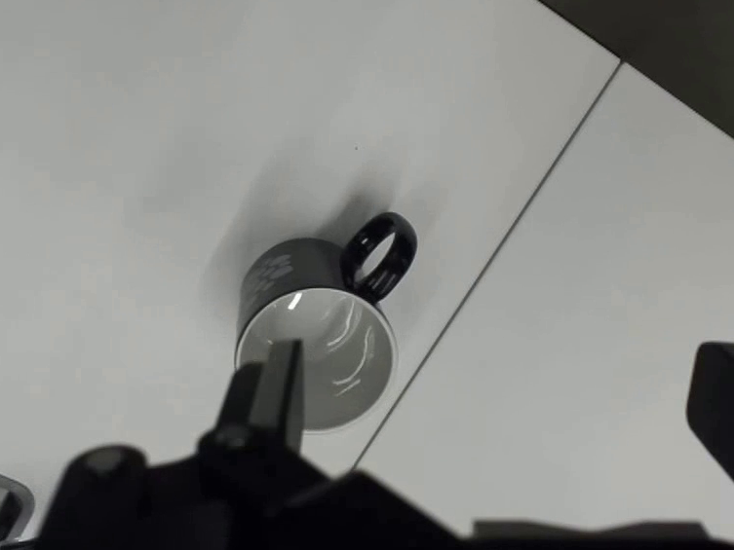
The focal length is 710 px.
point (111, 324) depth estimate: 45 centimeters
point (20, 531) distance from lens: 48 centimeters
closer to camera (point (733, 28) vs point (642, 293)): Point (642, 293)
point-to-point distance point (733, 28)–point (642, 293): 95 centimeters
